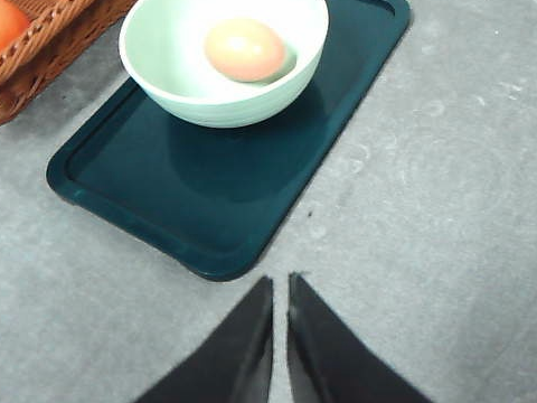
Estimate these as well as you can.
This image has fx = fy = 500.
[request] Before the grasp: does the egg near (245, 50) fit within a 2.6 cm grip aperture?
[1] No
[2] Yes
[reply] 1
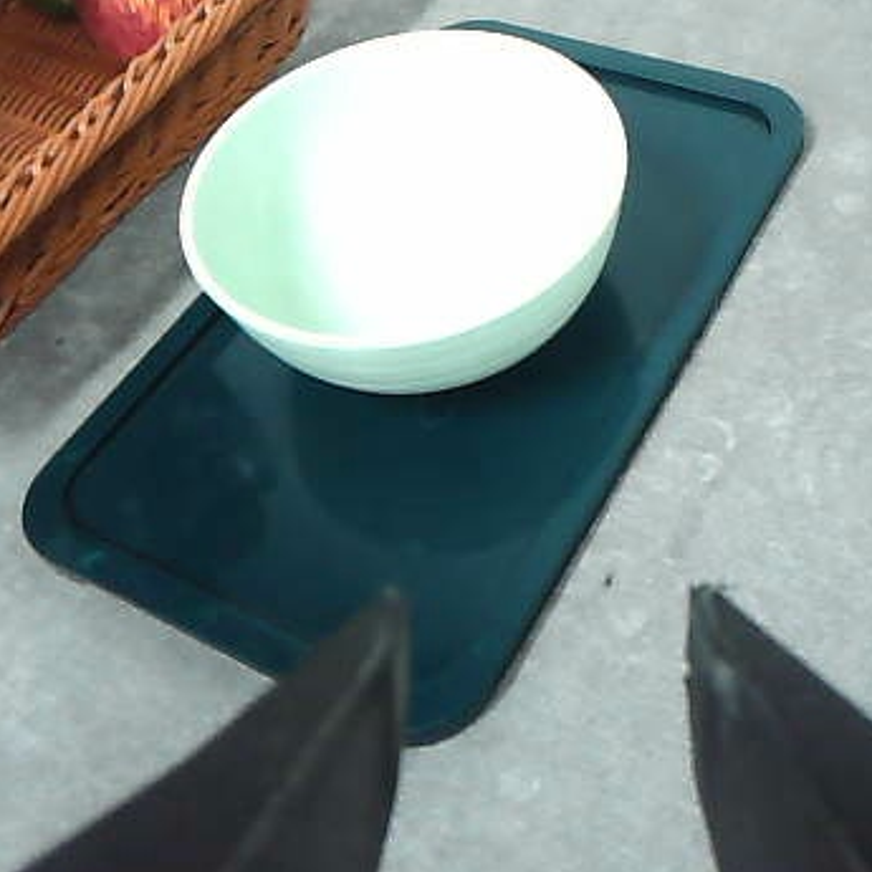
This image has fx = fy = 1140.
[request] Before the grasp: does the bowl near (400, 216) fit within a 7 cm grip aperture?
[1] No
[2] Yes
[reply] 1
